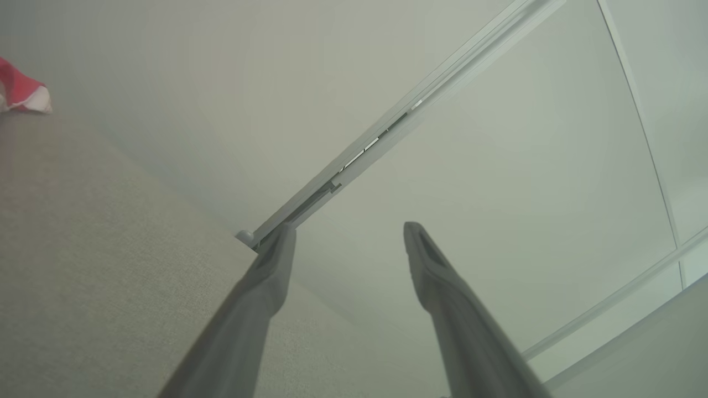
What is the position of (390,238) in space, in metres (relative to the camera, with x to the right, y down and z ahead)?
(0.101, 0.077, 0.785)

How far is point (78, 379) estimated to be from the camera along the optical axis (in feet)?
0.53

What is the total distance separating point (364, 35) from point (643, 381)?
1.24 m

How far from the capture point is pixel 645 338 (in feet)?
2.85

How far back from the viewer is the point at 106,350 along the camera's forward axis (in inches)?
7.24

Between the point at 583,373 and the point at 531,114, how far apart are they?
0.88 meters

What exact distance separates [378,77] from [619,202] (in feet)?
2.68

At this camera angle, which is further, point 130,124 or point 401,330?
point 401,330

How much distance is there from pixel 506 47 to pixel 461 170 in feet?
0.96

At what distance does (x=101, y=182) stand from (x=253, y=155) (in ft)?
1.19

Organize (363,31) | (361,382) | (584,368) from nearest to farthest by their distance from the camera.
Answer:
(361,382) < (363,31) < (584,368)

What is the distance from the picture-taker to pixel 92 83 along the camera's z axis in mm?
519

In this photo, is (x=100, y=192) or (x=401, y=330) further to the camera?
(x=401, y=330)

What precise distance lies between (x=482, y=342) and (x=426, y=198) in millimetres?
709

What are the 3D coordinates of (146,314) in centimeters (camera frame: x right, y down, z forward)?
(-17.8, 8.8, 22.5)

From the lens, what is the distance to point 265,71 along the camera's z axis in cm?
56.3

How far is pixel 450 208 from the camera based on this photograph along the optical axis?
2.508ft

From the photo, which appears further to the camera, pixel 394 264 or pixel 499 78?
pixel 394 264

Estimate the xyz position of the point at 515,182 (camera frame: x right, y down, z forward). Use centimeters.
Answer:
(44.0, -8.0, 74.0)

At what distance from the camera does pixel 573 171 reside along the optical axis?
73.7 centimetres

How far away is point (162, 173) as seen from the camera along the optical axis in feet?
2.02

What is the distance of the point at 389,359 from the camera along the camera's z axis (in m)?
0.59

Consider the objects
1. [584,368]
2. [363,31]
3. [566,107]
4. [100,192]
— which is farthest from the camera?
[584,368]
